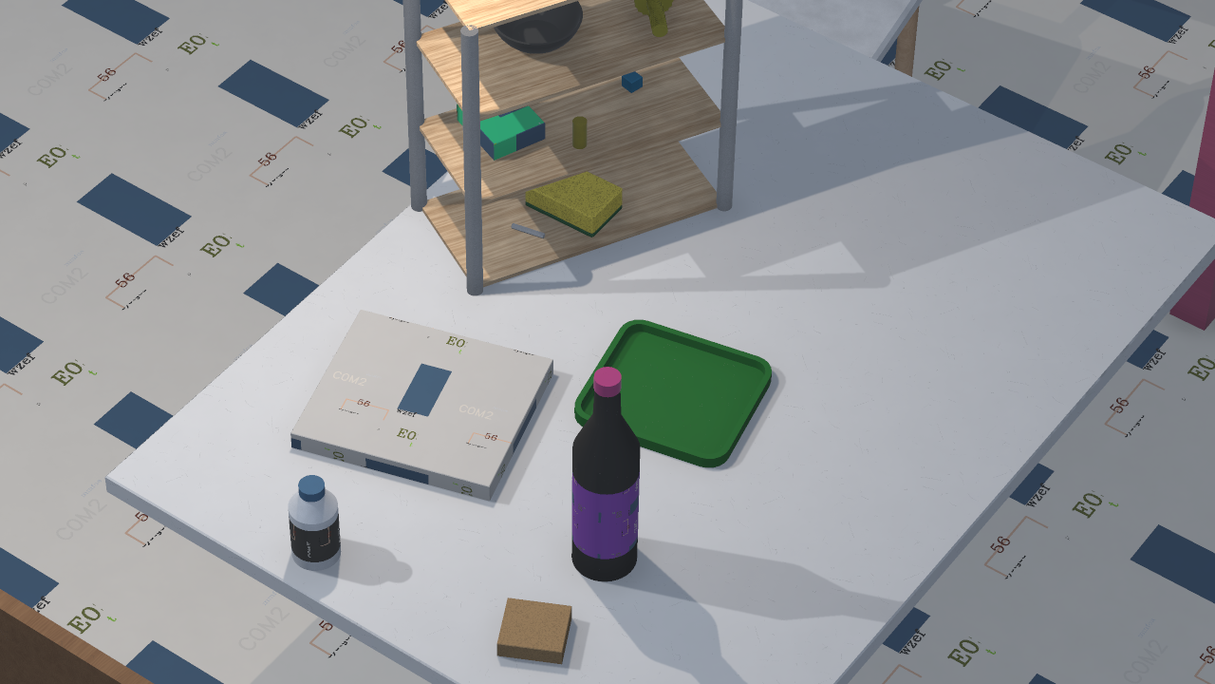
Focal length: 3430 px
Camera distance of the tray at x=682, y=391, in meters? A rough figure will do.
4.2 m.
Check whether the distance from the camera to the box at x=423, y=405 exceeds 2 m.
Yes.
Find the depth of the bolt at x=655, y=14. Use meters. A rough figure will do.
4.2 m.
Is the camera more than 2 m away from the spot at x=605, y=486?
Yes.
What's the depth of the sponge at x=578, y=201 in this frame, in meters? A rough figure will do.
4.3 m.
Camera-wise, the spot at x=13, y=472 or the spot at x=616, y=520, which is closer?
The spot at x=616, y=520.
Please compute the straight-line distance between the bolt at x=655, y=14 and the box at x=423, y=405. Use meters. A rough figure will do.
0.6 m.
